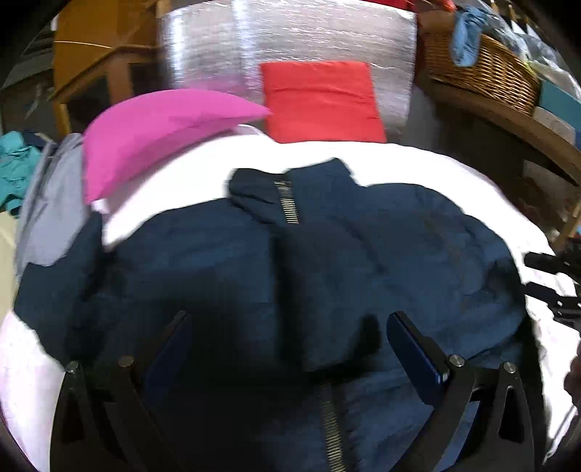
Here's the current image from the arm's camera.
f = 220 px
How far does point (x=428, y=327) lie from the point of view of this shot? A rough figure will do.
about 15 centimetres
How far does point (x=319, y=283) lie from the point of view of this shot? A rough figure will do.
about 17 centimetres
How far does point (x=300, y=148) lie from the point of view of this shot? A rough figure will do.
about 49 centimetres
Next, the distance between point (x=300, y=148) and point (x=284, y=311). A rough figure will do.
about 42 centimetres
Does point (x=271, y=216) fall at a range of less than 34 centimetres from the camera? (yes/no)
yes
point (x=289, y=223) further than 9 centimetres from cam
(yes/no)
yes
